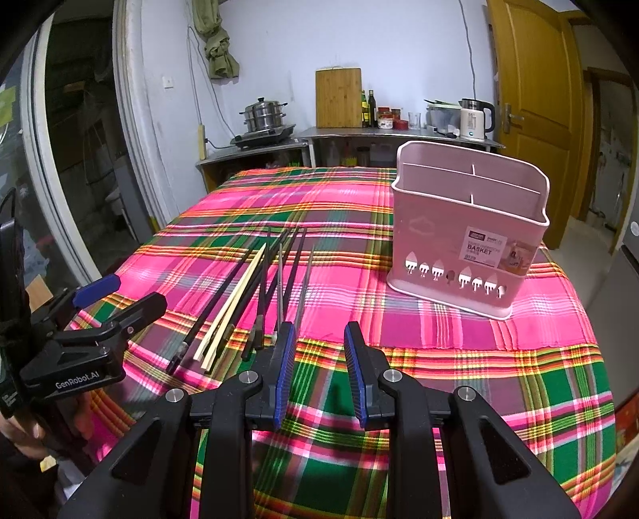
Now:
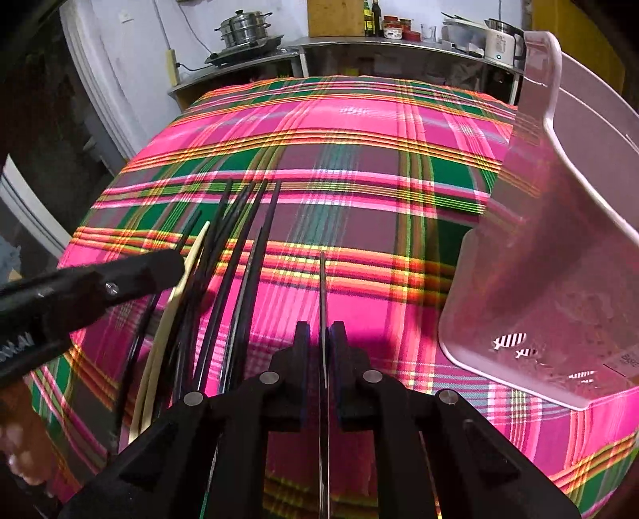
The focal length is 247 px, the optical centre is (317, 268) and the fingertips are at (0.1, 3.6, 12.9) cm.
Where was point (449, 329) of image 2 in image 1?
[391, 274]
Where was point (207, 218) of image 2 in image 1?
[264, 242]
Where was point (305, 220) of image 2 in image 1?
[321, 243]
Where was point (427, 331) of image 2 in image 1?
[381, 280]
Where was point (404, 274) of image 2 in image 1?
[369, 260]
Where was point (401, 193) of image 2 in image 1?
[370, 231]
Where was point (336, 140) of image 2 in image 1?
[336, 208]
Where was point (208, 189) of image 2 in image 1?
[262, 230]
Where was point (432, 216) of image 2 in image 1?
[386, 239]
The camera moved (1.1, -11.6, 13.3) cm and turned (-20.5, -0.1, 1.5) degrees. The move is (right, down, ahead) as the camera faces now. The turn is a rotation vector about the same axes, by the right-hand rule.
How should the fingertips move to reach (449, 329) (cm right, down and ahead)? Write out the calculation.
In image 1: (391, 274)
Lens distortion: large, but it mostly cancels out here
Corrected for the turn = (391, 274) rotated by (20.5, 0.1, -1.5) degrees = (395, 180)
Shift in y = 180 - 329 = -149 px
Pixels from centre = 180 - 268 = -88 px
Depth = (focal length * move down - pixels from centre * move ahead) / shift = (247 * (-11.6) - (-88) * 13.3) / (-149) = (-2865.2 - (-1170.4)) / (-149) = -1694.8 / (-149) = 11.4 cm
Right of the camera ≈ 7.0 cm
Down from the camera ≈ 3.2 cm
Offset = (right, down, depth) - fingertips = (7.0, 3.2, 11.4) - (0.1, 3.6, 12.9) = (6.9, -0.4, -1.5) cm
If I closed now, would that point be between the fingertips? no
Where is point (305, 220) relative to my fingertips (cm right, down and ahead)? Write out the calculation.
In image 1: (321, 243)
Lens distortion: small
Corrected for the turn = (321, 243) rotated by (20.5, 0.1, -1.5) degrees = (320, 146)
Shift in y = 146 - 220 = -74 px
Pixels from centre = 146 - 268 = -122 px
Depth = (focal length * move down - pixels from centre * move ahead) / shift = (247 * (-11.6) - (-122) * 13.3) / (-74) = (-2865.2 - (-1622.6)) / (-74) = -1242.6 / (-74) = 16.8 cm
Right of the camera = (x - centre x) * depth / focal length = (305 - 317) * 16.8 / 247 = -0.8 cm
Down from the camera = (y - centre y) * depth / focal length = (220 - 268) * 16.8 / 247 = -3.3 cm
Offset = (right, down, depth) - fingertips = (-0.8, -3.3, 16.8) - (0.1, 3.6, 12.9) = (-0.9, -6.9, 3.9) cm
If I closed now, would that point be between the fingertips? no
